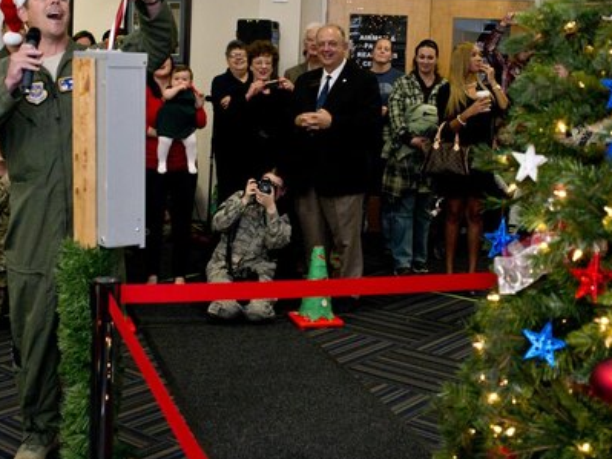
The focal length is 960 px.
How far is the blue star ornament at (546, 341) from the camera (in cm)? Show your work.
Edge pixels: (551, 321), (551, 366)
Actual size ~ 7.7 cm
Size in pixels = 366 - 321 = 45 px
Depth = focal length * actual size / size in pixels = 960 * 7.7 / 45 = 164.3 cm
